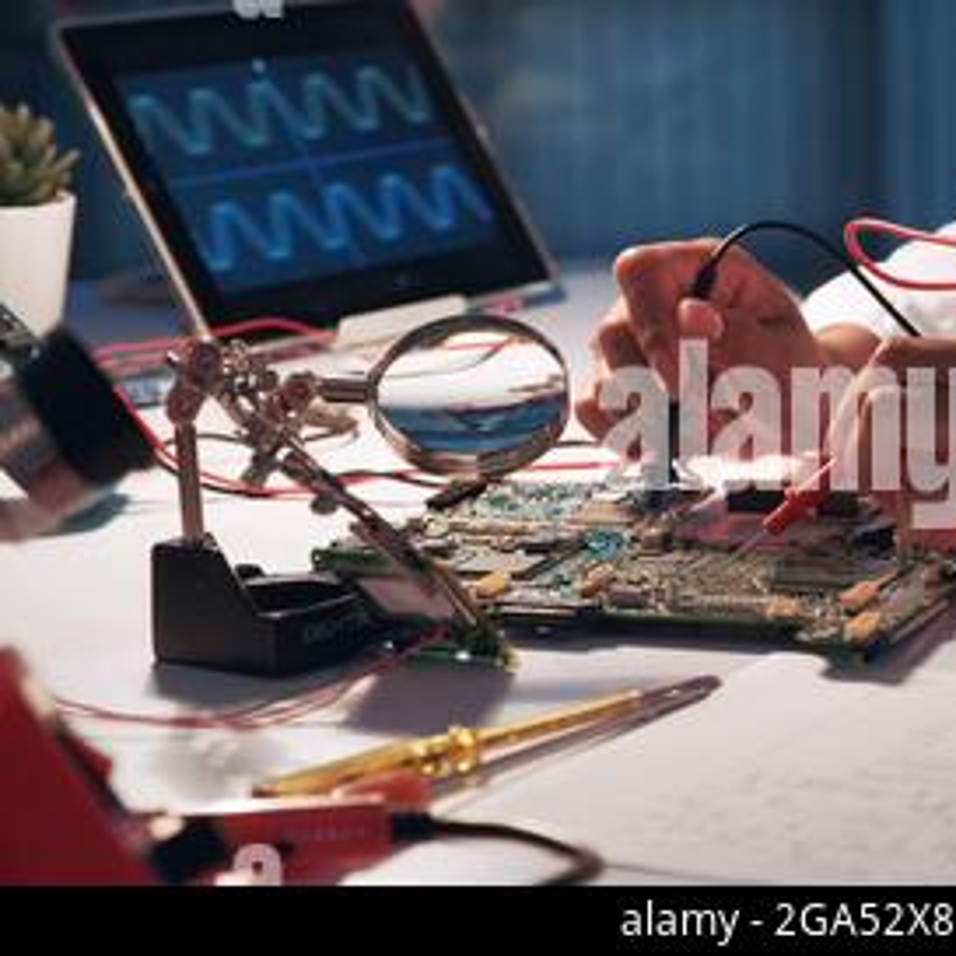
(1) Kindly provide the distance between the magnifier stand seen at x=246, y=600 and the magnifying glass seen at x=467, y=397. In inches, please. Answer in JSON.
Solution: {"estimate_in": 6.8}
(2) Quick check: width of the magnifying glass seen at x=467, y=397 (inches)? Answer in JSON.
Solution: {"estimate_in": 2.5}
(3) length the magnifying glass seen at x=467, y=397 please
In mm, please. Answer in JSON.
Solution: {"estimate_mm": 97}
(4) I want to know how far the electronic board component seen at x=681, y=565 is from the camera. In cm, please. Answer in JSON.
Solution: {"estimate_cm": 128.3}
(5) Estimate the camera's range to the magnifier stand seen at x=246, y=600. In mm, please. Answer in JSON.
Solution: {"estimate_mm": 1202}
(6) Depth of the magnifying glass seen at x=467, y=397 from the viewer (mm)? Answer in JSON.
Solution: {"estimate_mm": 1344}
